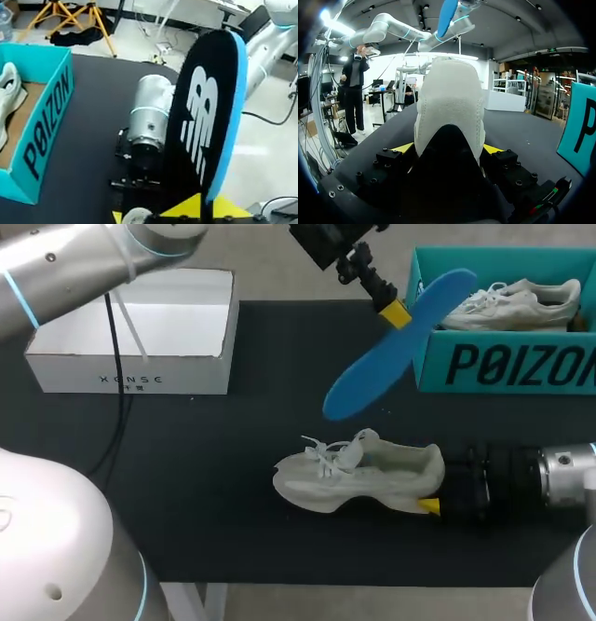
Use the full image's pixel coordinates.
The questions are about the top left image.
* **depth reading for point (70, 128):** 58.7 centimeters
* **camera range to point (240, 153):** 163.0 centimeters
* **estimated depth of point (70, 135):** 57.1 centimeters
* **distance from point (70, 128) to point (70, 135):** 2.5 centimeters
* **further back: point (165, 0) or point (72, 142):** Point (165, 0)
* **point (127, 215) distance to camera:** 36.6 centimeters
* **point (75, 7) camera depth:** 245.1 centimeters
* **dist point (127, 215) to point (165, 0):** 321.5 centimeters
